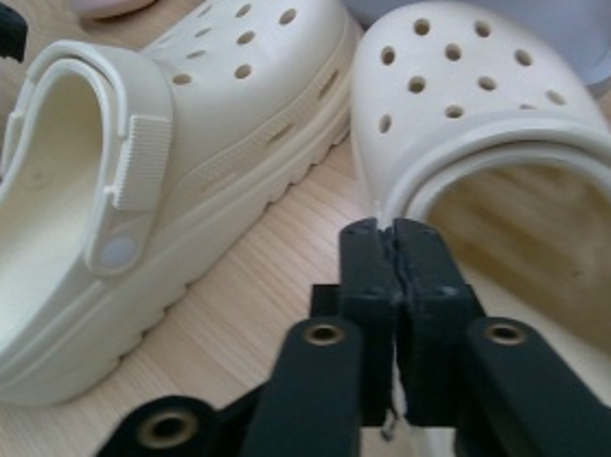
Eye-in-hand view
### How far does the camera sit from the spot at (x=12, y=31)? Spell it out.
Twenty-five centimetres.

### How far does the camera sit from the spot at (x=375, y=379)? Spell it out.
Eight centimetres.

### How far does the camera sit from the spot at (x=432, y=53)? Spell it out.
Nineteen centimetres.

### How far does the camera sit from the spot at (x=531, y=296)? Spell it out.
Eighteen centimetres.

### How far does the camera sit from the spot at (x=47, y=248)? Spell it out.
Twenty-five centimetres.

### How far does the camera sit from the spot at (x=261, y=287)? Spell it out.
Twenty-four centimetres.

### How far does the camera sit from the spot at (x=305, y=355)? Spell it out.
Seven centimetres.

